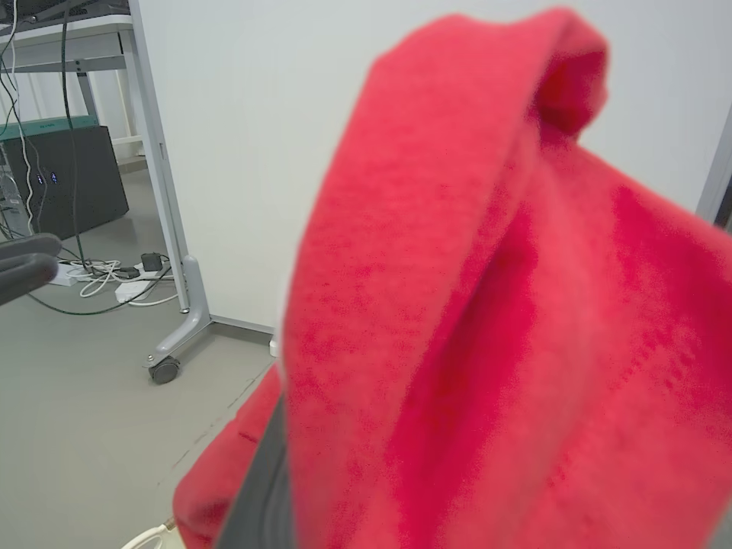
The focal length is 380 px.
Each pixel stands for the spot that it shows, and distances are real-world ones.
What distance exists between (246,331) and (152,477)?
439mm

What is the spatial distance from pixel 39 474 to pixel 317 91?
2.758 ft

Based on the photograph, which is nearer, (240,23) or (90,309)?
(240,23)

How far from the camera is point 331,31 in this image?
0.580 meters

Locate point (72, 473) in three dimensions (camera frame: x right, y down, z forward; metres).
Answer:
(-0.527, 0.358, 0.636)

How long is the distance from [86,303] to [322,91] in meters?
1.064

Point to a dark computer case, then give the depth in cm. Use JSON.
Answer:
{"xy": [56, 178], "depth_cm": 158.2}

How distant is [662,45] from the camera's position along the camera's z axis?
46.1 cm

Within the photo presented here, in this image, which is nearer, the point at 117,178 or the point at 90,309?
the point at 90,309

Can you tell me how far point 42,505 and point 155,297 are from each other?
2.312 feet

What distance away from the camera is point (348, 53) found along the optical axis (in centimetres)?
58.6

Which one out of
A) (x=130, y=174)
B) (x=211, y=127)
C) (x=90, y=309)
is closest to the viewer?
(x=211, y=127)

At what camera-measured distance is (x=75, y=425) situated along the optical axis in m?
0.731

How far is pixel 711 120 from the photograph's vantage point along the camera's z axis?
479mm

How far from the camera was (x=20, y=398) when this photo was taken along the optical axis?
0.794 metres

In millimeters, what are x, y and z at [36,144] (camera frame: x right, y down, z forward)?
(-1378, -544, 1472)

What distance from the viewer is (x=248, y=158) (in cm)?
72.7

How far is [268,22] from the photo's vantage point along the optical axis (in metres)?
0.603
